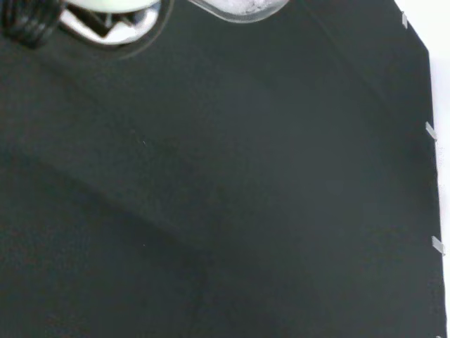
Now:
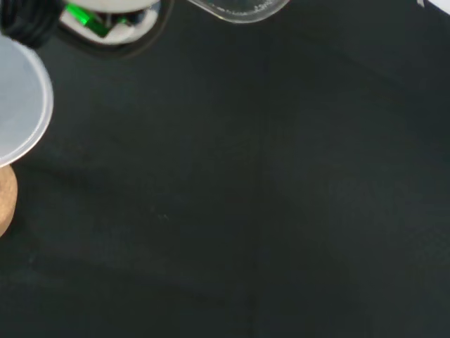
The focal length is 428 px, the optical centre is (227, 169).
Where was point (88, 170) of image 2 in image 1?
[73, 66]
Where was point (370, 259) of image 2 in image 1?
[319, 244]
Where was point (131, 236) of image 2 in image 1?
[104, 152]
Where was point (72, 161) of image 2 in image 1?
[56, 50]
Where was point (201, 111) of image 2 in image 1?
[199, 48]
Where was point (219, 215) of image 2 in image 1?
[195, 159]
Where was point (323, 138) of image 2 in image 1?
[303, 118]
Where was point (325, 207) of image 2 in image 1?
[292, 183]
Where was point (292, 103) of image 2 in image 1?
[282, 74]
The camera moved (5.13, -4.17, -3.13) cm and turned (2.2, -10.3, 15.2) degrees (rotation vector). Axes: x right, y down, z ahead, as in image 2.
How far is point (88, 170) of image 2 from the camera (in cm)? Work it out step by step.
In image 1: (73, 66)
Lens distortion: small
Without the rotation = (73, 66) rotated by (-2.2, 10.3, -15.2) degrees = (137, 119)
Parallax in y = 119 - 170 = -51 px
Pixels from centre = 119 - 169 = -50 px
Depth = (focal length * move down - pixels from centre * move ahead) / parallax = (428 * (-4.17) - (-50) * (-3.13)) / (-51) = (-1784.76 - 156.5) / (-51) = -1941.26 / (-51) = 38.1 cm
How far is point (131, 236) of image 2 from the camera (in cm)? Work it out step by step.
In image 1: (104, 152)
Lens distortion: small
Without the rotation = (104, 152) rotated by (-2.2, 10.3, -15.2) degrees = (185, 190)
Parallax in x = 185 - 131 = 54 px
Pixels from centre = 185 - 227 = -42 px
Depth = (focal length * move right - pixels from centre * move ahead) / parallax = (428 * 5.13 - (-42) * (-3.13)) / 54 = (2195.64 - 131.46) / 54 = 2064.18 / 54 = 38.2 cm
